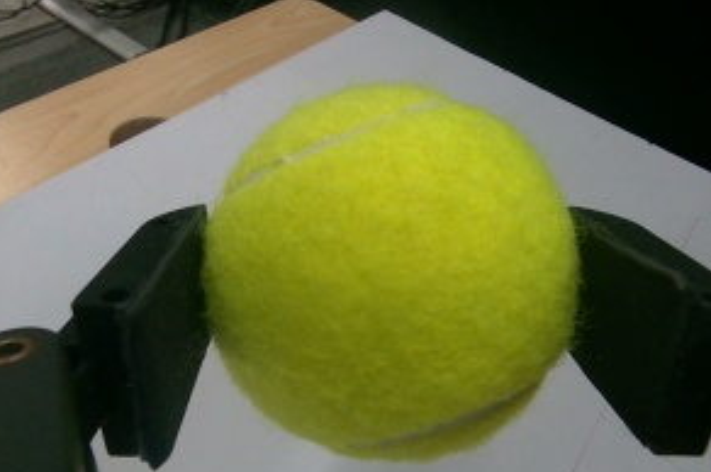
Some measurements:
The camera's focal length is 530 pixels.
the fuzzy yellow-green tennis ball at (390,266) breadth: 0.067 meters
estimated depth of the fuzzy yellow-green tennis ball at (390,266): 0.081 meters
